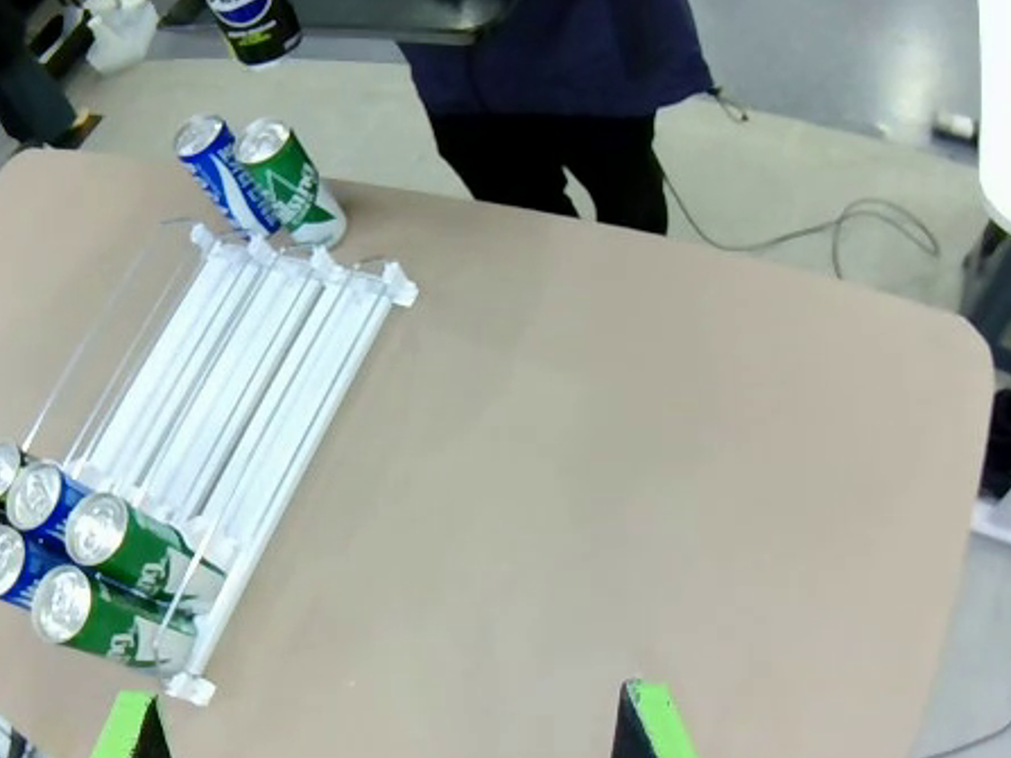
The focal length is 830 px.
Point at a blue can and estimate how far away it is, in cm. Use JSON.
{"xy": [10, 566], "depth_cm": 52.8}
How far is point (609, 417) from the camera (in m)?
0.58
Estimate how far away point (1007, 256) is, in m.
1.07
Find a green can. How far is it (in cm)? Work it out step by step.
Position in the image: (130, 548)
Edge pixels: (128, 586), (160, 523)
Size in pixels = sqrt((160 - 128)**2 + (586 - 523)**2) = 71 px
True size ~ 4.8 cm
Depth = focal length * true size / size in pixels = 830 * 4.8 / 71 = 56.1 cm
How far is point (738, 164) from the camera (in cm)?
168.4
